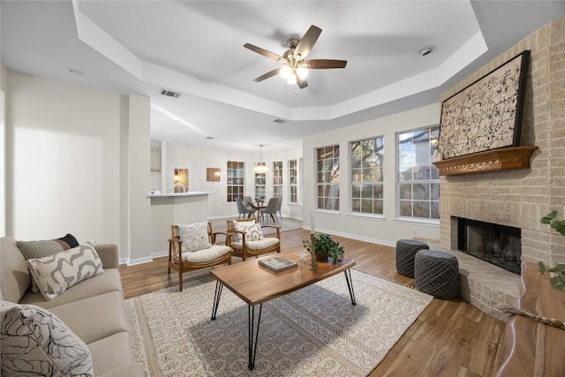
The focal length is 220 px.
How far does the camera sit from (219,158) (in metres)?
8.52

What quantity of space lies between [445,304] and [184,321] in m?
2.63

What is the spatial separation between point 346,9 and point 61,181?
13.8 feet

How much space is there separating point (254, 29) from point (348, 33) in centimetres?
104

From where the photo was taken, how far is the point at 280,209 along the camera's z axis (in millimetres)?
7910

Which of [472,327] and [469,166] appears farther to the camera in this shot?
[469,166]

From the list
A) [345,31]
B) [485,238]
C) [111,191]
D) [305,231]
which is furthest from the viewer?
[305,231]

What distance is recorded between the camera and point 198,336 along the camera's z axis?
1874mm

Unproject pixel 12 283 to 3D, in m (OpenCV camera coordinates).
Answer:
(-1.82, 0.64, 1.52)

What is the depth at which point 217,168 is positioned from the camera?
27.8ft

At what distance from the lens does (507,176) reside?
7.93ft

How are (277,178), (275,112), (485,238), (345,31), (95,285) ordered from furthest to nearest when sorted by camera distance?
(277,178) > (275,112) > (485,238) > (345,31) > (95,285)

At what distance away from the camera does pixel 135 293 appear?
103 inches

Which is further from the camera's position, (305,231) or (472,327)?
(305,231)

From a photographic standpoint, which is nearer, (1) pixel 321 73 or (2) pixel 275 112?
(1) pixel 321 73

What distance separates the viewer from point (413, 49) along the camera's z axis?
2.80 m

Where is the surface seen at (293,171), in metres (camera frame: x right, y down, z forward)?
(0.41, -0.63, 8.44)

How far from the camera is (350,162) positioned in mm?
5371

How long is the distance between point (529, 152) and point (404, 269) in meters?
1.85

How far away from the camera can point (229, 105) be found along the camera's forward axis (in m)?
3.91

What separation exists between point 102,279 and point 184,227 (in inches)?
42.7

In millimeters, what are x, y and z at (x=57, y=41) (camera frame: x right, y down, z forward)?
(-2275, -1484, 2275)

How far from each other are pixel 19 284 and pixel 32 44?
240cm
